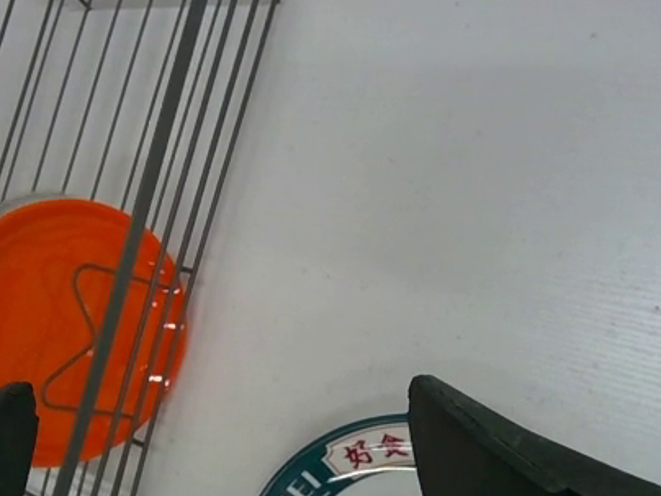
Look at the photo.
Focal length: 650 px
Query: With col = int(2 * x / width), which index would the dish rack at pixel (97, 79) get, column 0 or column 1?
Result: Column 0
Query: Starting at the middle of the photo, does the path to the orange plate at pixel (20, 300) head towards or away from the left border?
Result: Towards
